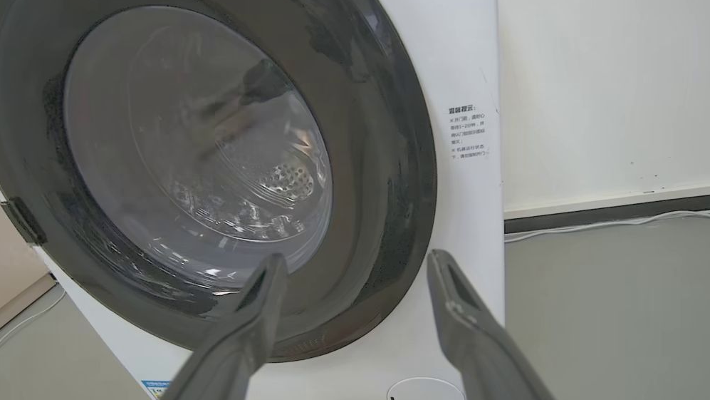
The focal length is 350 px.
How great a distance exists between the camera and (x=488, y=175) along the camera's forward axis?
0.858 feet

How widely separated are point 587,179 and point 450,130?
1.819 feet

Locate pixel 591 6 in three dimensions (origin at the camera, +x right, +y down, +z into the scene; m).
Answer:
(0.360, -0.294, 0.521)

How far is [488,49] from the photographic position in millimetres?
223

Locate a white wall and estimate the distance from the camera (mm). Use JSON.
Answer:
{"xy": [644, 74], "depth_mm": 560}

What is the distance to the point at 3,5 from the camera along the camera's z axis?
0.23m

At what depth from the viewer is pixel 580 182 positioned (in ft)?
2.17

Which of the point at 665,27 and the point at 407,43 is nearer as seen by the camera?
the point at 407,43

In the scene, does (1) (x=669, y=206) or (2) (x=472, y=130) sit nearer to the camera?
(2) (x=472, y=130)

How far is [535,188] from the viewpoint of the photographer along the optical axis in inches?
26.51

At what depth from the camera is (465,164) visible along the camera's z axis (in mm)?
258

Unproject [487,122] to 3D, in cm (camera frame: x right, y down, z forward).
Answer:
(9.3, -5.4, 24.3)

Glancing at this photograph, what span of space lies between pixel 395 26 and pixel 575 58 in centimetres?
48.9

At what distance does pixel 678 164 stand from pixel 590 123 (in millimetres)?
195

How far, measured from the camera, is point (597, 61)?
0.56 meters

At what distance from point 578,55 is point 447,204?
0.47 metres

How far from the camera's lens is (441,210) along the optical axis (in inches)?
10.96
